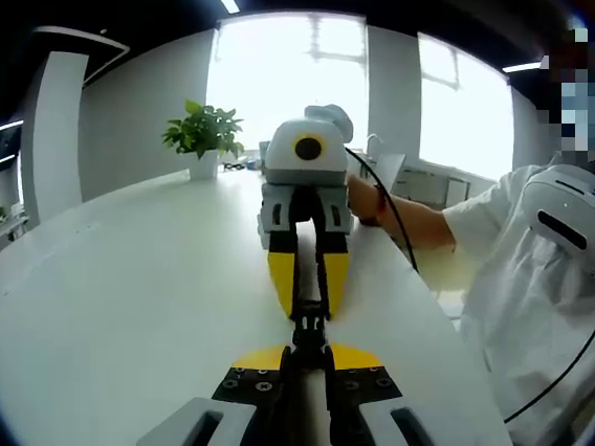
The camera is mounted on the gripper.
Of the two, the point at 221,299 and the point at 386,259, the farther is the point at 386,259.
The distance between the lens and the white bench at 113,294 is 15.2 centimeters.
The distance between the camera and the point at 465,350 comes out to 10.4 centimeters.
